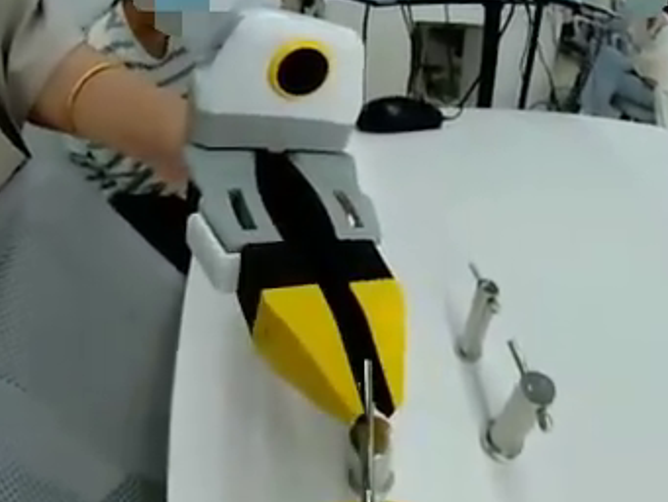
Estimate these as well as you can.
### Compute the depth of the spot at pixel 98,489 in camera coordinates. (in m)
It's roughly 0.212 m from the lens.

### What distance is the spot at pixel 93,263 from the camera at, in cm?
Approximately 26.4 cm.

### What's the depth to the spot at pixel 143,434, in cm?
It's about 26.4 cm away.

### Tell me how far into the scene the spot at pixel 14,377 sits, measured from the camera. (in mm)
186 mm or so.

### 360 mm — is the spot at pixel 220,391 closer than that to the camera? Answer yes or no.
Yes.

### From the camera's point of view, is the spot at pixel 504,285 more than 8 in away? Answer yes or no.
Yes.

